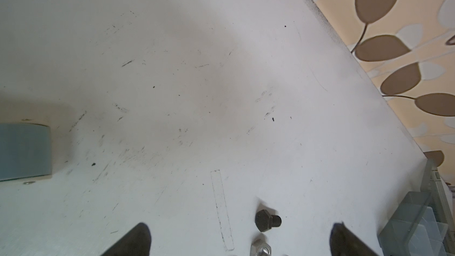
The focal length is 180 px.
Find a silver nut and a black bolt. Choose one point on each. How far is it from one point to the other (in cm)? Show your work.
Silver nut: at (260, 248), depth ≈ 22.0 cm
Black bolt: at (266, 220), depth ≈ 22.4 cm
Offset across the image ≈ 3.1 cm
Depth offset = 22.4 - 22.0 = 0.4 cm
Straight-line distance = √(offset across the image² + depth offset²) = √(3.1² + 0.4²) = 3.1 cm
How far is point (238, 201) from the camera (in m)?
0.227
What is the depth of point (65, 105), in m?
0.158
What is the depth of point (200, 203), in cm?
20.3
